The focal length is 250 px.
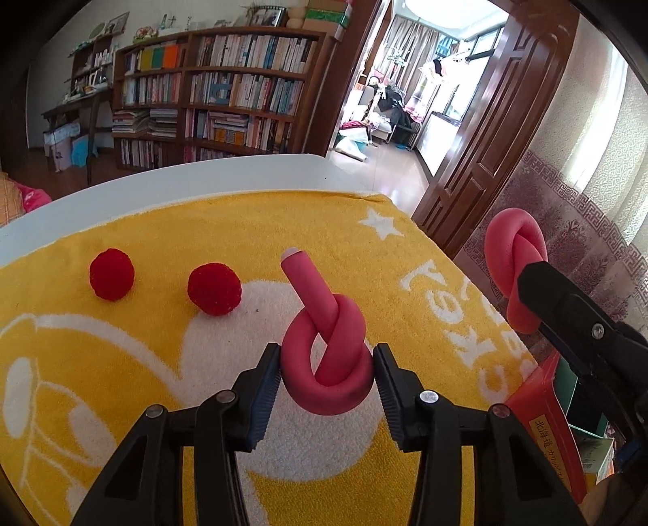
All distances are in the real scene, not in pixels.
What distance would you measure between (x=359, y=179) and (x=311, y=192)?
216.7 centimetres

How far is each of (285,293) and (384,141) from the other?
170.24 inches

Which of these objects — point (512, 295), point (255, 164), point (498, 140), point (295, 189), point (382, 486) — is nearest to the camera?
point (512, 295)

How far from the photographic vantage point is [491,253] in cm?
9.4

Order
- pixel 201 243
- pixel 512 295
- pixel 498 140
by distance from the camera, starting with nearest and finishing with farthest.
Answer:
pixel 512 295
pixel 201 243
pixel 498 140

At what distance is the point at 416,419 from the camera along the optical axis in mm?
67

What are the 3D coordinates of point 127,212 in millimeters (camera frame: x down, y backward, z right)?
(-89, -223, -246)

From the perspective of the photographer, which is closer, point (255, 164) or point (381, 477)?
point (381, 477)

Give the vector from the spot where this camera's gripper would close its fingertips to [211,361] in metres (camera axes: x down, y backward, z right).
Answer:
(0.016, -0.015, -0.076)

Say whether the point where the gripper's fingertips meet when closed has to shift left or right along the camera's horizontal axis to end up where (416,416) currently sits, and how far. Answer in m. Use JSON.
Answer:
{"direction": "right", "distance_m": 0.029}

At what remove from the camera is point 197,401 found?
12.6 centimetres

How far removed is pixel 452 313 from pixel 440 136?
394.6 cm

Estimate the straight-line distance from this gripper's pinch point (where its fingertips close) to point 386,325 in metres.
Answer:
0.087

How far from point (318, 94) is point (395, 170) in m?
1.966

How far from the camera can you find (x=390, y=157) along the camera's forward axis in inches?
125.00

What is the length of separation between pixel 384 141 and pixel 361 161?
142.4 cm

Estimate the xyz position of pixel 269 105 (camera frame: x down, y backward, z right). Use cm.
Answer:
(-98.3, -108.0, -32.1)

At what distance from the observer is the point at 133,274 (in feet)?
0.511

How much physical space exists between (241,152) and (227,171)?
46.49 inches

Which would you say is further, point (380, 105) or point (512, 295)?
point (380, 105)

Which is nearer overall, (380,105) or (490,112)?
(490,112)

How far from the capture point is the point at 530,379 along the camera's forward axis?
0.168 m

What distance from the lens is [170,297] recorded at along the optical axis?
16.8 centimetres

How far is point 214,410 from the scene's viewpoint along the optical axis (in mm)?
67

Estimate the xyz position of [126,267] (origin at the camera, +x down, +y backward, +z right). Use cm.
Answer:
(-1.4, -14.7, -15.7)

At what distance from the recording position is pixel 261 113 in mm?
1097

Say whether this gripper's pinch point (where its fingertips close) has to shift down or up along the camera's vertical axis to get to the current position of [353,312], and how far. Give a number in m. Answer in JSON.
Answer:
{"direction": "up", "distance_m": 0.021}
